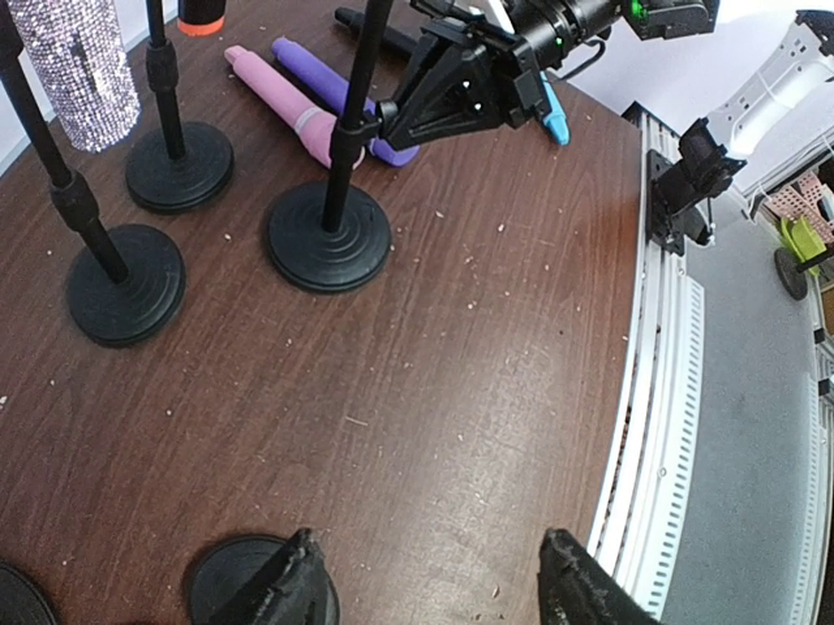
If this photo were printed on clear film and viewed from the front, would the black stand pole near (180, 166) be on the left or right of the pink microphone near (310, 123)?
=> left
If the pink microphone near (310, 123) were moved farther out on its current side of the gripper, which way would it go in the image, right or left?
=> left
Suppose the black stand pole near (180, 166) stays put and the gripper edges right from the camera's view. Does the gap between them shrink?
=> no
